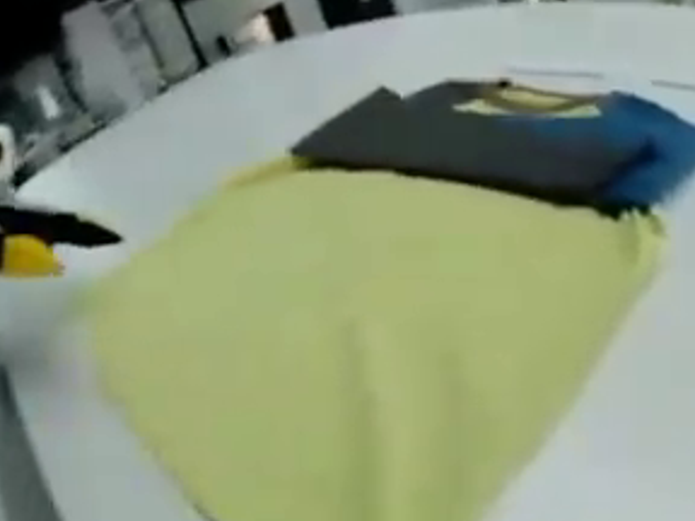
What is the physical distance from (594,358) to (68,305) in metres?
0.42

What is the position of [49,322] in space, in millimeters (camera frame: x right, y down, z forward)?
(-267, 43, 397)

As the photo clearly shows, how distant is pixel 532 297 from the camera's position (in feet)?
0.71

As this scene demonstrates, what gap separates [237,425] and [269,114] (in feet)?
1.88

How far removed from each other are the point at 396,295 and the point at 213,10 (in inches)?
251.39

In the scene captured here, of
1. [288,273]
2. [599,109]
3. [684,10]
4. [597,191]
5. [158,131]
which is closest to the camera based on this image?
[597,191]

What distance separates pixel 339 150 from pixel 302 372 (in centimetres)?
25.2

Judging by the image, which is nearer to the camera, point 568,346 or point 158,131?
point 568,346

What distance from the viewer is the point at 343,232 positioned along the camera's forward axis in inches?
12.57

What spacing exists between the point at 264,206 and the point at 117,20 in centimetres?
622.8

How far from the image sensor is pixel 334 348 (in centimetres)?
23.1

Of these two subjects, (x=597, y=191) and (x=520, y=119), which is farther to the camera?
(x=520, y=119)

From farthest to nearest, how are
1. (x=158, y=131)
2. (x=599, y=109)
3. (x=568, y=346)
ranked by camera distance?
(x=158, y=131) → (x=599, y=109) → (x=568, y=346)

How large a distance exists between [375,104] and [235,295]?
0.30 metres

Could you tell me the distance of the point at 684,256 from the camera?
207mm

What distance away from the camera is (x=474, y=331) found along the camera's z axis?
210mm

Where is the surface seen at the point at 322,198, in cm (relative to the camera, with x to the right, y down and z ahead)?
(-1.9, -4.6, 37.7)

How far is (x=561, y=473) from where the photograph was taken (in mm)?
143

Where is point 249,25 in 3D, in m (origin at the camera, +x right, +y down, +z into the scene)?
(-1.154, -2.779, 5.410)

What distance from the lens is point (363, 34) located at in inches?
46.60

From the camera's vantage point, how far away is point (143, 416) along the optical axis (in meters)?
0.24

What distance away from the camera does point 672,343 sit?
0.17m

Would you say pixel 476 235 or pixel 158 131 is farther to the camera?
pixel 158 131
